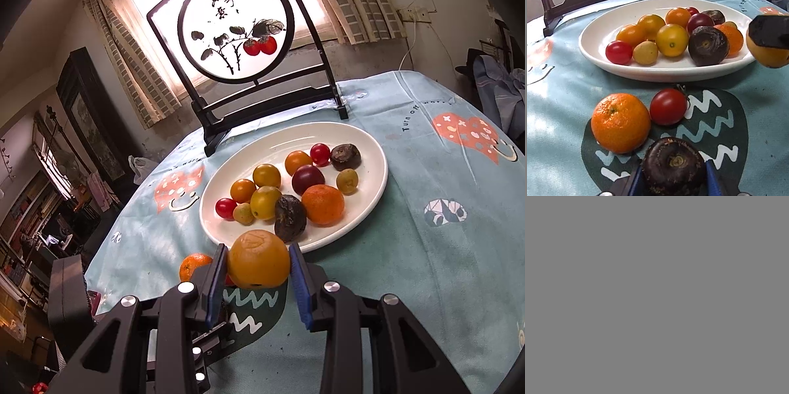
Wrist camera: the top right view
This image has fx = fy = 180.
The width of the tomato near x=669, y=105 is 2.8 centimetres.
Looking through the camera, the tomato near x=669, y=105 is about 13.6 centimetres away.
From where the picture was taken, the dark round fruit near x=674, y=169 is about 10.7 centimetres away.
